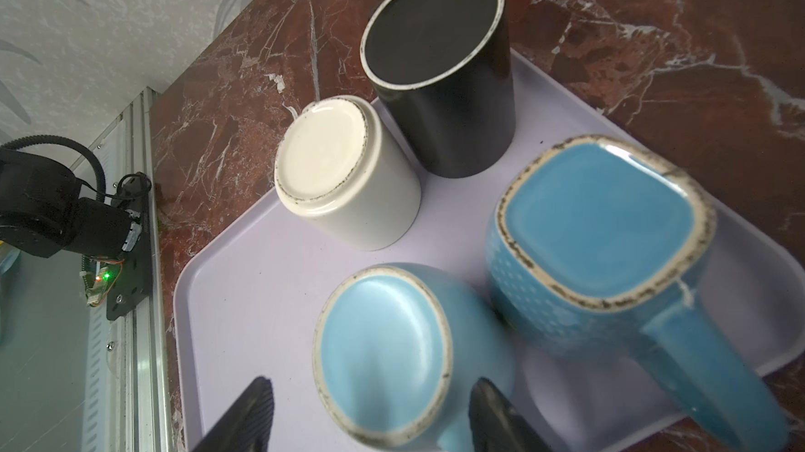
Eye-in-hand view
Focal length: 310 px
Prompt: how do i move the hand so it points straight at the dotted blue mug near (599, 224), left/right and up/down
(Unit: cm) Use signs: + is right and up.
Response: 7.2, 4.3

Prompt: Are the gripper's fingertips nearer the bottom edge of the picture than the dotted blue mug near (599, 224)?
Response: yes

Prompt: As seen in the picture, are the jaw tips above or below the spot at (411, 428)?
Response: above

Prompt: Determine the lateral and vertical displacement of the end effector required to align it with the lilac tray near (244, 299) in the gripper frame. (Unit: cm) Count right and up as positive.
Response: -11.3, -11.0

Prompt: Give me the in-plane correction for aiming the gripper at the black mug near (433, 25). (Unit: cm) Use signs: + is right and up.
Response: 3.9, 9.9

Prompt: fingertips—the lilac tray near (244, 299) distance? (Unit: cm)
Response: 22.8

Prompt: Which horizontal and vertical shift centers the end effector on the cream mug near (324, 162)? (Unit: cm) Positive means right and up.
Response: -2.4, 2.9

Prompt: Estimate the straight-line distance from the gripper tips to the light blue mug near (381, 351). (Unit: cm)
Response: 1.9

